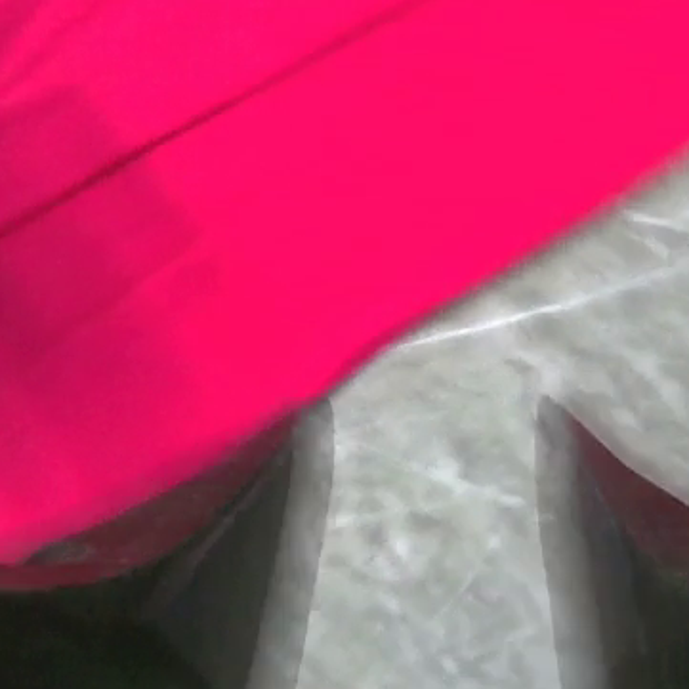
Prompt: The red cloth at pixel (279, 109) sideways from the fingers: how far (centimetres)? No need to be exact.
Response: 8 cm left

Prompt: How far is the red cloth from where the picture was taken (centimetres)? No need to be exact.
Response: 35 cm

